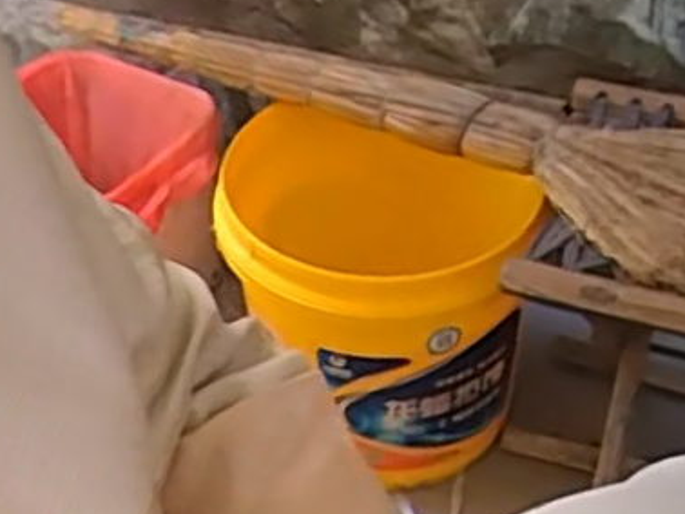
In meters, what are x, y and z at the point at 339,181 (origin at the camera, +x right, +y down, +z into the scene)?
(-0.002, -0.071, 1.107)

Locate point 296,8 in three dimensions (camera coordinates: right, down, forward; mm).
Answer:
(-43, -237, 1135)

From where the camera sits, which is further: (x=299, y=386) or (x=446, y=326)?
(x=446, y=326)

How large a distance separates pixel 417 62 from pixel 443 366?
35.3 cm

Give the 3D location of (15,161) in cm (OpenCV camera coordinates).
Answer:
(-4.7, -1.3, 17.0)

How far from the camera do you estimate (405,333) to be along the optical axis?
846 mm

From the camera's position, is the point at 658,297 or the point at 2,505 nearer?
the point at 2,505

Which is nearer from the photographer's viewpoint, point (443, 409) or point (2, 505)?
point (2, 505)

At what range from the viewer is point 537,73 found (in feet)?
3.527

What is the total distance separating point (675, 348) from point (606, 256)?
0.537ft

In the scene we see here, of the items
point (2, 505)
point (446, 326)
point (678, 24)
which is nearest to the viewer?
point (2, 505)

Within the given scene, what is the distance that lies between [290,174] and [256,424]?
0.835m

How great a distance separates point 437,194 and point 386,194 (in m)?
0.053

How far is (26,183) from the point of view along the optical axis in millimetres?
170

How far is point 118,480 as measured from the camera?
6.41 inches

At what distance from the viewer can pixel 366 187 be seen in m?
1.098

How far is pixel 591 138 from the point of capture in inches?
33.73

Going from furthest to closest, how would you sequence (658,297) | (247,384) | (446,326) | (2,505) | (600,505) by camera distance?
(446,326), (658,297), (600,505), (247,384), (2,505)

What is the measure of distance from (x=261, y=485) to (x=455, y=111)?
2.081ft

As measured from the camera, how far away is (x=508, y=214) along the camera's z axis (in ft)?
3.394

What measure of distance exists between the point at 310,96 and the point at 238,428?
2.254 feet

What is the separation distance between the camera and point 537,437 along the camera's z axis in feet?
3.361

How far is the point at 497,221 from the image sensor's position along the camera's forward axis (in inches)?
41.06
